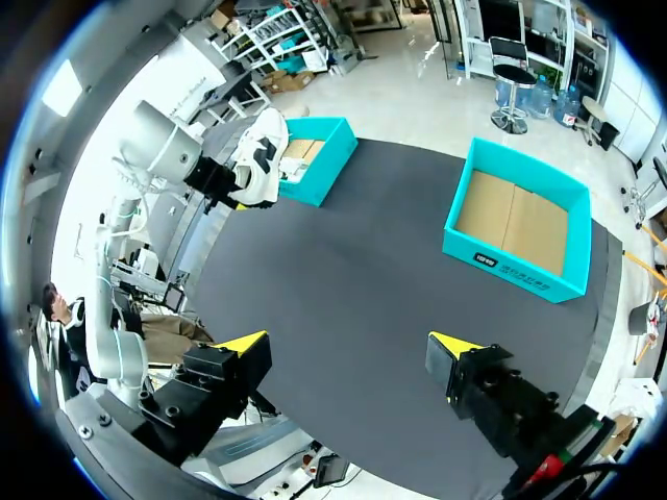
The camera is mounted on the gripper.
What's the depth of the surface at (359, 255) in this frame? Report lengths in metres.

about 0.617 m

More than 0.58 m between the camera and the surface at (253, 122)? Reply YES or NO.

YES

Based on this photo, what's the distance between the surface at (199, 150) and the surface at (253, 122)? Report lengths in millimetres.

about 1226 mm

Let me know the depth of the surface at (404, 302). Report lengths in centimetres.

about 53.3 cm

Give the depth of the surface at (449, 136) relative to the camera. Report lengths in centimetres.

about 152.6 cm

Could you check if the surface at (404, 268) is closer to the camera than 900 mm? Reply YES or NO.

YES

